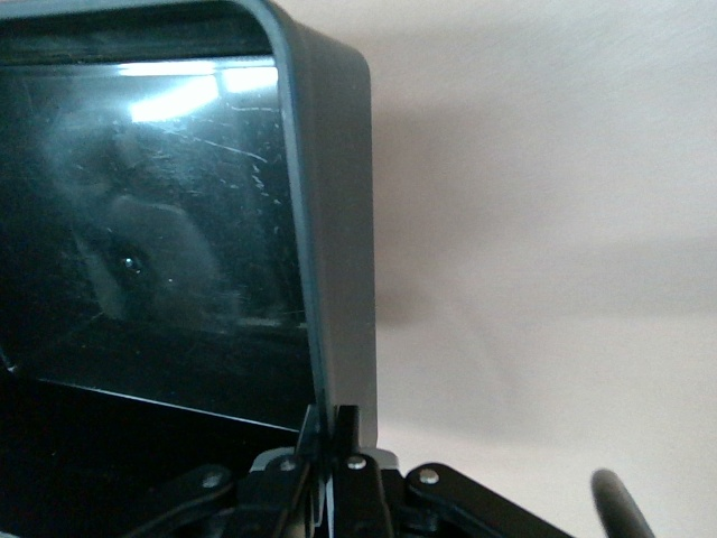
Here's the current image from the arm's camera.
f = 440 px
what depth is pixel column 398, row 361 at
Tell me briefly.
0.332 m or so.
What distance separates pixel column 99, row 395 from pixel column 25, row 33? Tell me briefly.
I'd say 0.231 m.
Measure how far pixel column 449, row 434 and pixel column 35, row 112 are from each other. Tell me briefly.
0.356 m or so.
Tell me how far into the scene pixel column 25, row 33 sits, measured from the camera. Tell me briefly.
Roughly 0.196 m.
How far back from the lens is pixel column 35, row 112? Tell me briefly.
It's 0.248 m away.
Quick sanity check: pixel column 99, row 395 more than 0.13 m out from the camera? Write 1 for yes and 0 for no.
1
